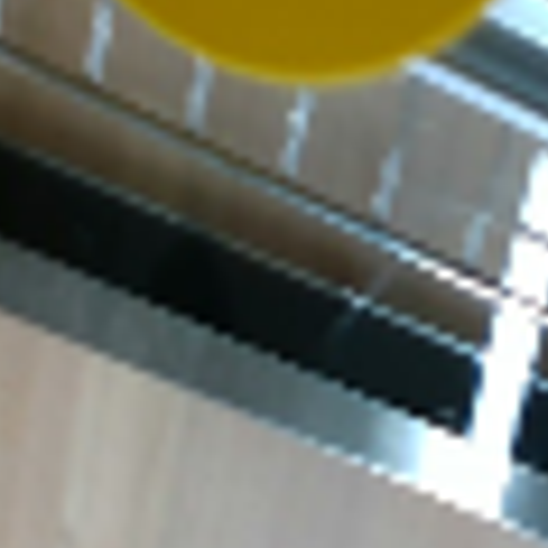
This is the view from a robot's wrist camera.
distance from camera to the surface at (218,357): 11 inches
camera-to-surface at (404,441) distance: 11 inches
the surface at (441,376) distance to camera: 11 inches
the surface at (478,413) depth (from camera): 11 inches
